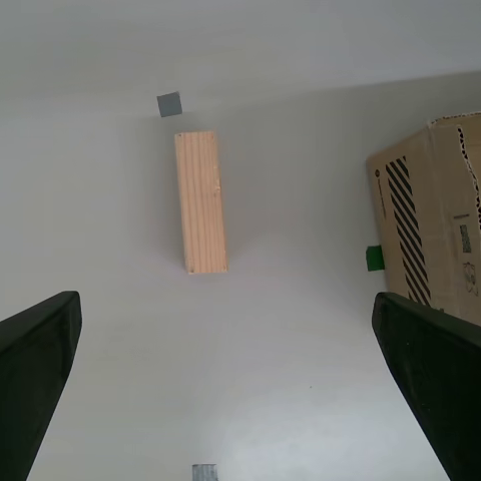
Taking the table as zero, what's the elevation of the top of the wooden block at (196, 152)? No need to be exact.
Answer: ~0.06m.
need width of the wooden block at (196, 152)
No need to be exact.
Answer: ~0.04m.
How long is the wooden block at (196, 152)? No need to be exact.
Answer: ~0.12m.
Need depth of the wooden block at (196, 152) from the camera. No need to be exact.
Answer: ~0.34m.
